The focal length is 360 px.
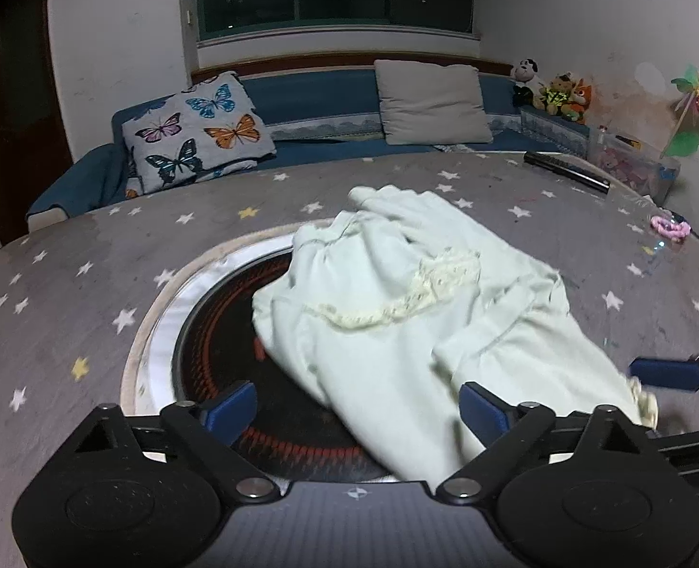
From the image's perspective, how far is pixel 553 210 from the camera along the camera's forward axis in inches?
15.84

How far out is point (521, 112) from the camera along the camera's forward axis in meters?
1.798

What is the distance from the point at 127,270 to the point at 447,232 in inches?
12.81

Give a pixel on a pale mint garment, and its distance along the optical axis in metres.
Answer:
(405, 308), 0.239 metres

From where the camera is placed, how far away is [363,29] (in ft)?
6.564

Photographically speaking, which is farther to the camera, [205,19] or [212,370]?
[205,19]

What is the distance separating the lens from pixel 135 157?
126.8 centimetres

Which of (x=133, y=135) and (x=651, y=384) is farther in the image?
(x=133, y=135)

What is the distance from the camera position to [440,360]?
19.0cm

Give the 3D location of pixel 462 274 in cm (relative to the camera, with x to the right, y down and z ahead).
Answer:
(7.9, -0.7, 24.2)

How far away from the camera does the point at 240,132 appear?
4.605 feet

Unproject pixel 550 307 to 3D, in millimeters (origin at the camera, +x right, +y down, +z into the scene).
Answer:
(138, 15, 217)

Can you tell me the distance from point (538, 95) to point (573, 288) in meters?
2.024

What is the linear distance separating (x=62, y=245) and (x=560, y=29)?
2.442 m

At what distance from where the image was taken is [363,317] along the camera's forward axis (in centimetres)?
23.8

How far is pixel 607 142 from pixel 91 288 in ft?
5.999

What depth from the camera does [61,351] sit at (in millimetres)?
233

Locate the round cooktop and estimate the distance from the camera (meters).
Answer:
[223,346], 0.248 meters

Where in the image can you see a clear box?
(634, 159)

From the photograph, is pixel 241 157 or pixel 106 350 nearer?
pixel 106 350
